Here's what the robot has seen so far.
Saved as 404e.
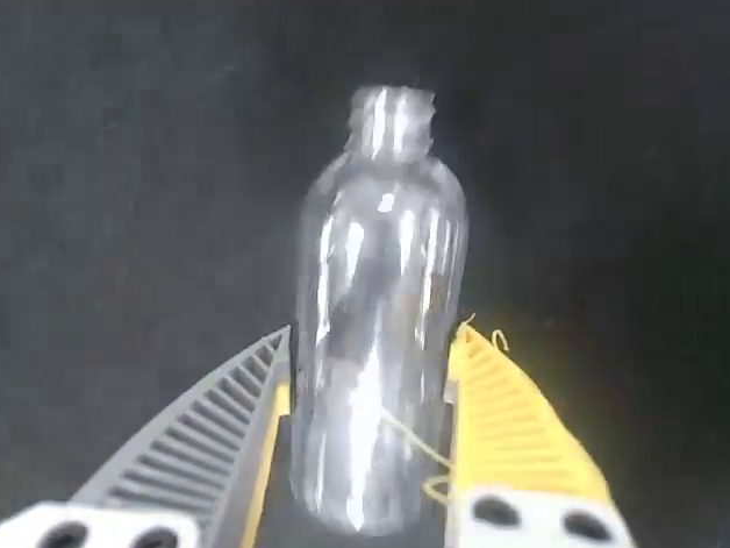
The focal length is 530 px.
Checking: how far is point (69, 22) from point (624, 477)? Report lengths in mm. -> 226
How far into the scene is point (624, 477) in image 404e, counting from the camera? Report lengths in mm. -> 176
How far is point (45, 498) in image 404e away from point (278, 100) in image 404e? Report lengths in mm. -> 176
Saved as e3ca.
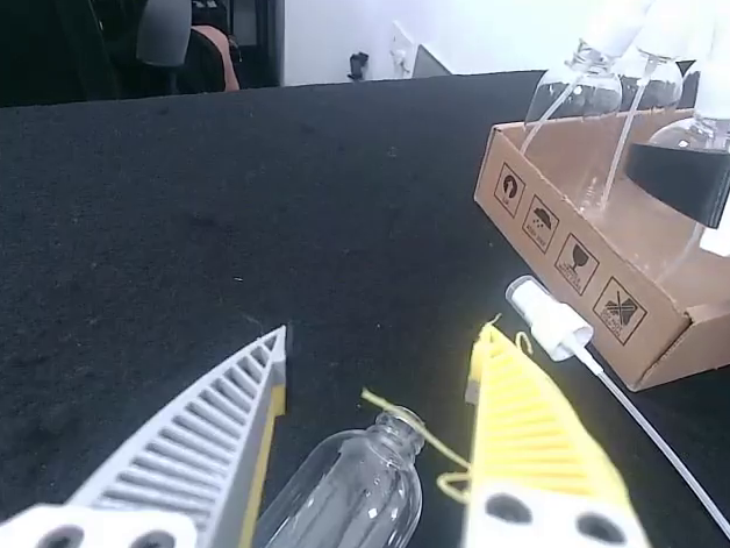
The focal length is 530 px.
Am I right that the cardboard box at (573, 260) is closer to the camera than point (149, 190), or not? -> yep
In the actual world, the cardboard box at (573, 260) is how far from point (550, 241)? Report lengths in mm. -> 22
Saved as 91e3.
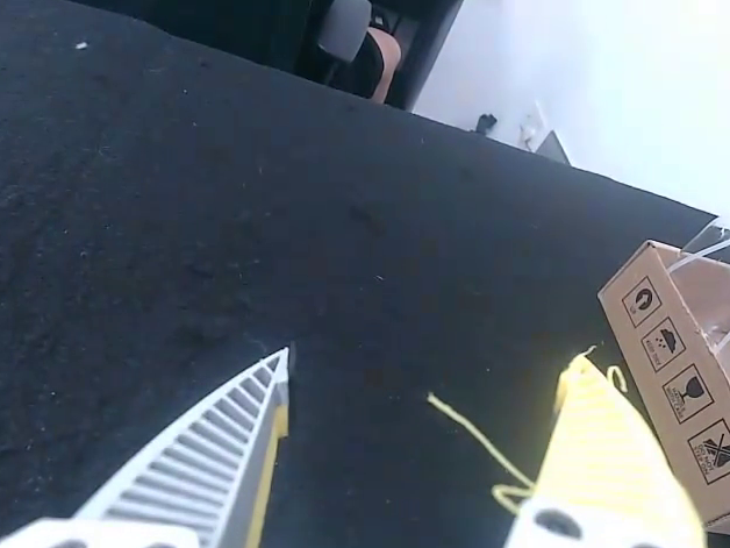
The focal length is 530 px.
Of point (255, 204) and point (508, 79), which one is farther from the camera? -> point (508, 79)
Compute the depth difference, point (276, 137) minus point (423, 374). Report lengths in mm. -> 94
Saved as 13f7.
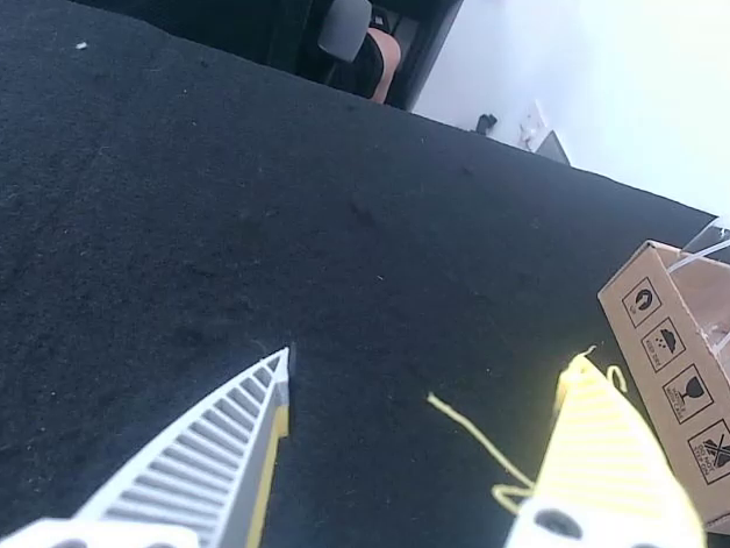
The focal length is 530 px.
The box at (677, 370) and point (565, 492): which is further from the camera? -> box at (677, 370)
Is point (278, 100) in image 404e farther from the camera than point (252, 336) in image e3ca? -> nope
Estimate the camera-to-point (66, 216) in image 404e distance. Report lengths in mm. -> 173
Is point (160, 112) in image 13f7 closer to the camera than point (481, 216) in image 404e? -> nope
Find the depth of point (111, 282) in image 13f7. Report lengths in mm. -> 242
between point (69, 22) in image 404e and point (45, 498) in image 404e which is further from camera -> point (45, 498) in image 404e
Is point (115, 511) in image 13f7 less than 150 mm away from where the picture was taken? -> yep
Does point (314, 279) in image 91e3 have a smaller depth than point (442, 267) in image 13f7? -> yep
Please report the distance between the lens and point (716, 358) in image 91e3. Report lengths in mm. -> 270
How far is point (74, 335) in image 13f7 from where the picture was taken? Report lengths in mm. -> 219
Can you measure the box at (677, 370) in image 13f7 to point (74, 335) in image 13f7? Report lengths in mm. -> 299
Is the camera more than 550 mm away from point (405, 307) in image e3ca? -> nope
